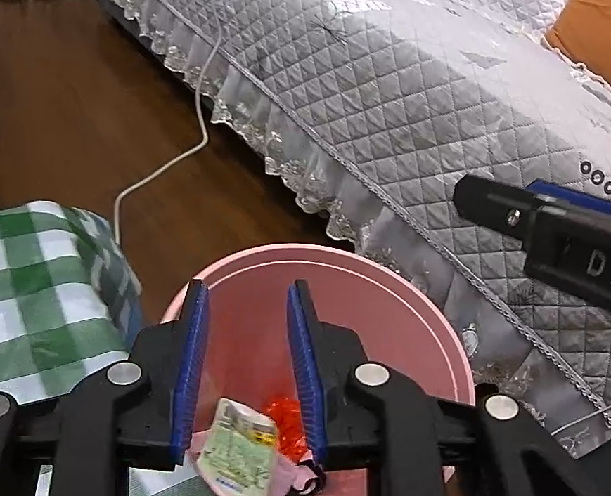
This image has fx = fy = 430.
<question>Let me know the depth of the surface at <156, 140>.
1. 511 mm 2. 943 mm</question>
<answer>2. 943 mm</answer>
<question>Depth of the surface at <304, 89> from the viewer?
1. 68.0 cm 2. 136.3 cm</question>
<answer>1. 68.0 cm</answer>
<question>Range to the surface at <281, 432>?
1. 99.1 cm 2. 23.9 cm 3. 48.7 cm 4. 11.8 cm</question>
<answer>3. 48.7 cm</answer>
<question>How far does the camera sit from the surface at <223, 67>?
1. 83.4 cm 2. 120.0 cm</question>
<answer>1. 83.4 cm</answer>
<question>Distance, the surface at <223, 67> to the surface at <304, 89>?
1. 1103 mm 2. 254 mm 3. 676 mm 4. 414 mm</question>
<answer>2. 254 mm</answer>
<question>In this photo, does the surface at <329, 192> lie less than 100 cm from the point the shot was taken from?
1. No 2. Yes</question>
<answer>2. Yes</answer>
